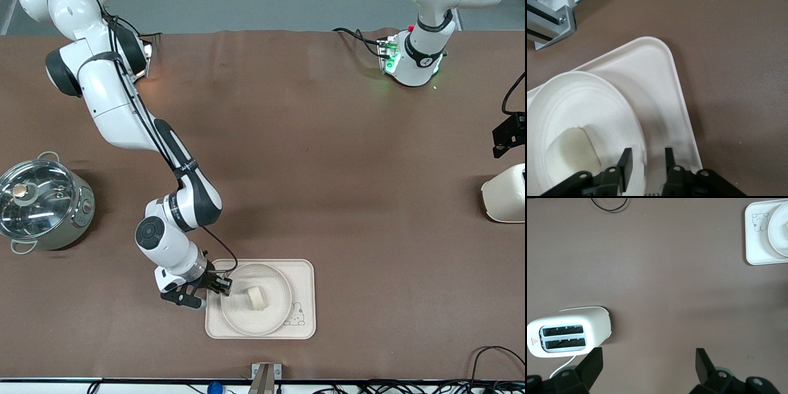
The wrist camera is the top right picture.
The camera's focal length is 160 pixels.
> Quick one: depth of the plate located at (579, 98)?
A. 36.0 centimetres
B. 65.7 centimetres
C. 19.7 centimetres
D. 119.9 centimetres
C
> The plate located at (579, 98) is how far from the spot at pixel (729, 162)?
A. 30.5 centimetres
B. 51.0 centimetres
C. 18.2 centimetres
C
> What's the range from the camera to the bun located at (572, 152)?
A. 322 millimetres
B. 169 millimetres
B
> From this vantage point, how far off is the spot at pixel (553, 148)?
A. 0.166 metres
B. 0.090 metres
A
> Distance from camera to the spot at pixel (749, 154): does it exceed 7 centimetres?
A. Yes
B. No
A
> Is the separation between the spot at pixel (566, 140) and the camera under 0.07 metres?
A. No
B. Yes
A
